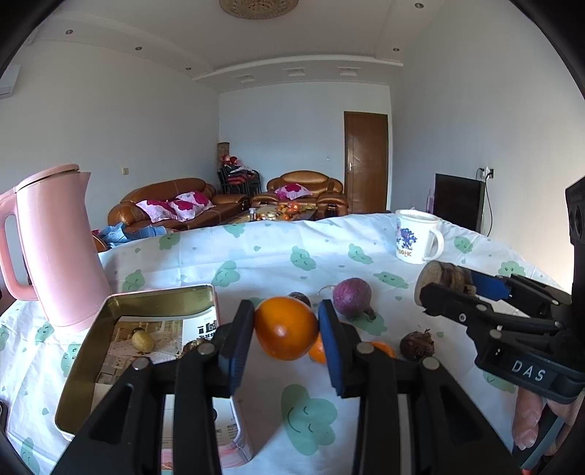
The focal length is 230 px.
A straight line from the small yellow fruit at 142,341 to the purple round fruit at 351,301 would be 24 centimetres long.
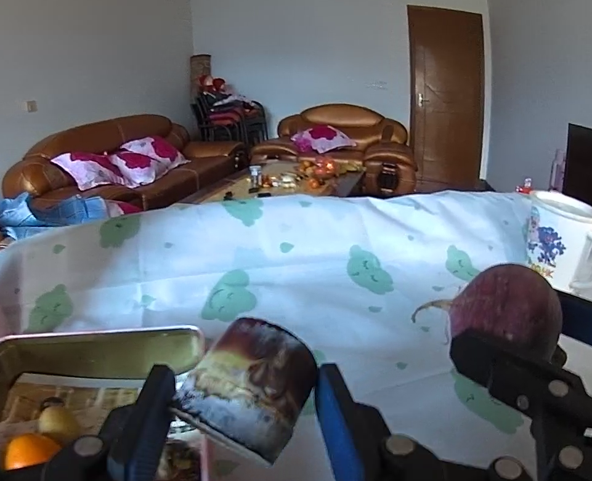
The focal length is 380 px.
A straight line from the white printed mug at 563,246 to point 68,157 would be 258 centimetres long.
